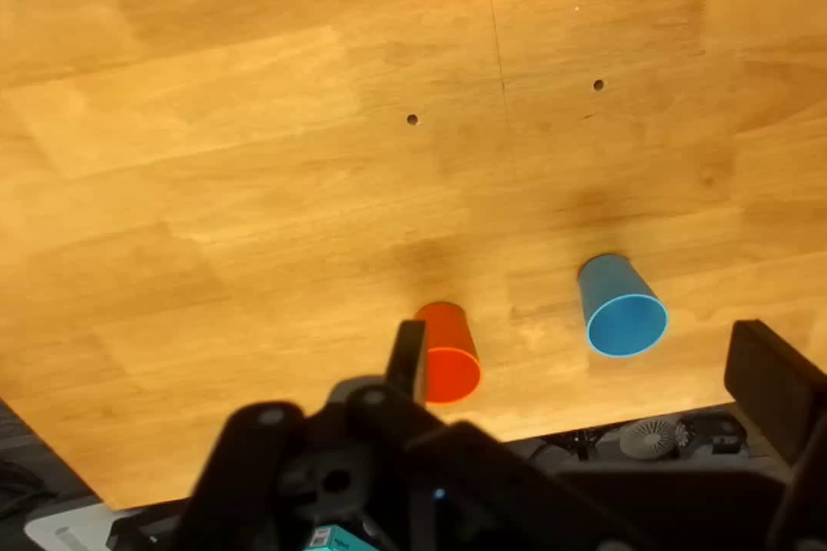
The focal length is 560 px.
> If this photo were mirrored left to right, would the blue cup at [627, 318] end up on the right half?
no
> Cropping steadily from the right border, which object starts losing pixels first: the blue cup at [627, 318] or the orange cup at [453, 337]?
the blue cup
